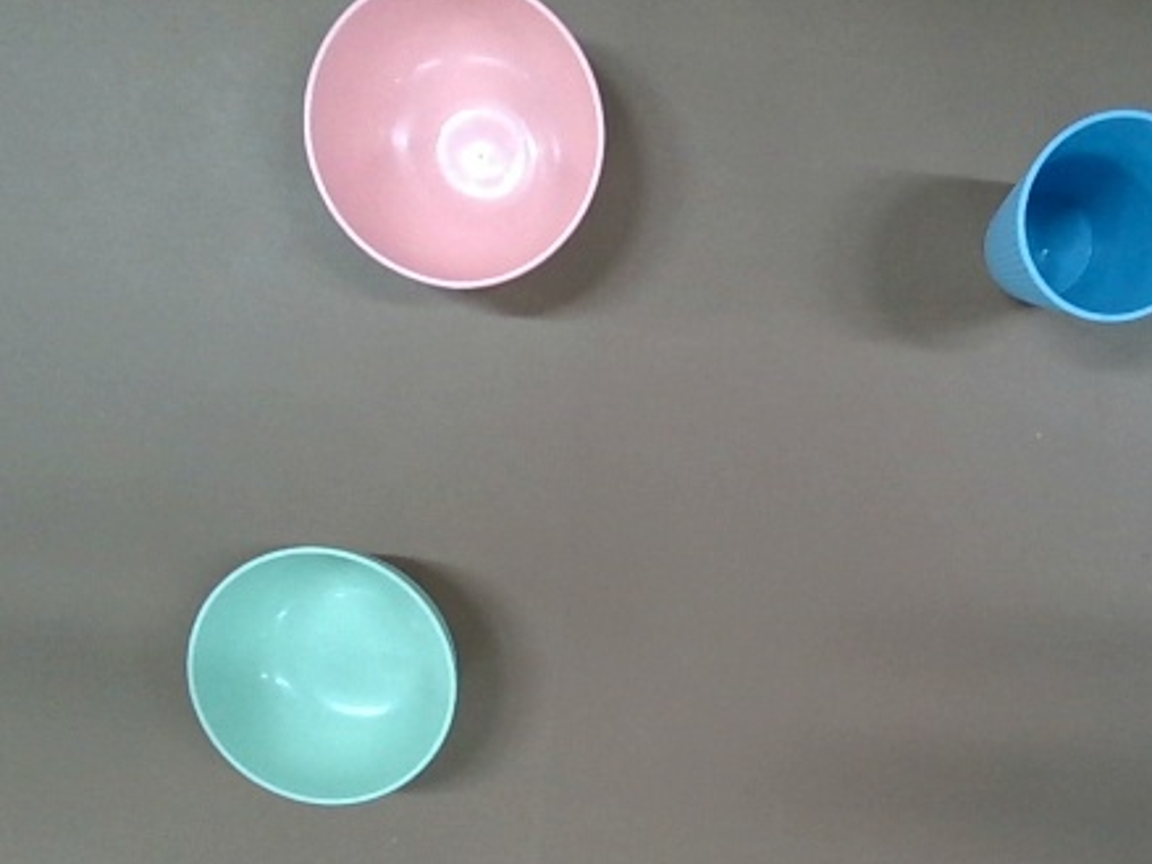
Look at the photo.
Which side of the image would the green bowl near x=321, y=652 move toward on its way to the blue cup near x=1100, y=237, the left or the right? Right
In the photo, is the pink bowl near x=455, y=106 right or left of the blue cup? Left
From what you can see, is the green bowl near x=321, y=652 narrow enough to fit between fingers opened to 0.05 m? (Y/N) N
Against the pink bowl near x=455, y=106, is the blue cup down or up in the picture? Down
